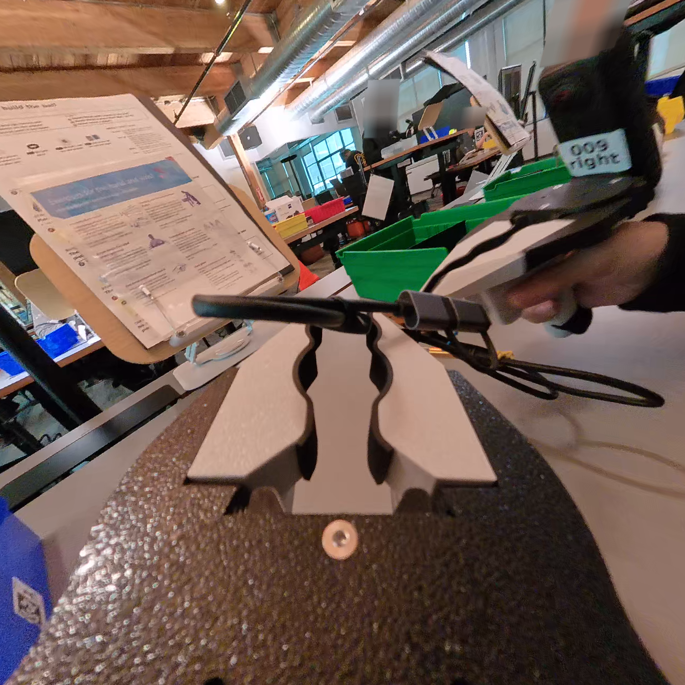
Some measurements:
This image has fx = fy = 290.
The camera sees the dark grey hub near column 445, row 311 at a depth of 12.3 cm.
The dark grey hub near column 445, row 311 lies at a distance from the grey table near column 611, row 463 of about 16.5 cm.
Of the point at column 458, row 68 and the grey table near column 611, row 463, the camera is closer to the grey table near column 611, row 463.
Relative to the camera, the point at column 649, row 57 sits at a depth of 210.5 cm.
The 3D distance between the point at column 403, row 165 and the point at column 458, row 68 comes to 291.3 cm.
The front-to-back separation from the point at column 403, row 165 back to the point at column 309, row 64 is 133.0 cm.
